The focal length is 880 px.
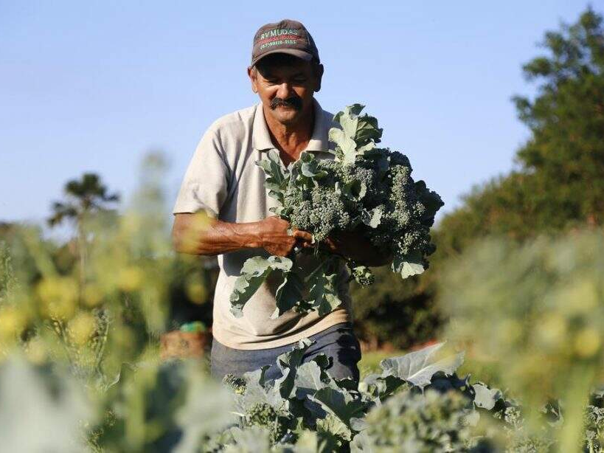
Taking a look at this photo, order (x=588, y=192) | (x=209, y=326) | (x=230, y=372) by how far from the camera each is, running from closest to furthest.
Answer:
1. (x=230, y=372)
2. (x=209, y=326)
3. (x=588, y=192)

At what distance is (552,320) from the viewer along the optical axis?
112cm

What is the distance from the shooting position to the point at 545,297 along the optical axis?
44.8 inches

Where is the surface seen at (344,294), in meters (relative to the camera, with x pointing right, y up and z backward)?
(0.20, -0.32, -4.06)

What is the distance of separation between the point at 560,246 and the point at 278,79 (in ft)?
9.81

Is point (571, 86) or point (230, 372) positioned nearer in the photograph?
point (230, 372)

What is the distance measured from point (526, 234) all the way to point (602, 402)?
18896 millimetres

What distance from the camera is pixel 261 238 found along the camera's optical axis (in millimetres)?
3554

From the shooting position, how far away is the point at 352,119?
3701 millimetres

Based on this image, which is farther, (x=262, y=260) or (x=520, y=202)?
(x=520, y=202)

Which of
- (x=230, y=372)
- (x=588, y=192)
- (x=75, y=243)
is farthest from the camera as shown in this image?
(x=588, y=192)

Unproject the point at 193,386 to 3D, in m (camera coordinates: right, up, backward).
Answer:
(-0.13, -0.19, -1.03)

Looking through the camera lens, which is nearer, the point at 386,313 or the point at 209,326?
the point at 209,326

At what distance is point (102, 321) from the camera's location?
4891 mm

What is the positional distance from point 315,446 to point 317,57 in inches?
102

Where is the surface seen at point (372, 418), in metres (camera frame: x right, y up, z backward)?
(0.12, -0.33, -1.52)

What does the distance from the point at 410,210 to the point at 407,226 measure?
0.22ft

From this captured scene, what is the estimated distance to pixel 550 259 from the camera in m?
1.16

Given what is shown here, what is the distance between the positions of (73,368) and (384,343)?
19.4 metres

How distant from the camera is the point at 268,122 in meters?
4.16

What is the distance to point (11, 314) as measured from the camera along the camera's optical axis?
3003 millimetres

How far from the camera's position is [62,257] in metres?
4.43

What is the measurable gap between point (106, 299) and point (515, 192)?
22.7 metres
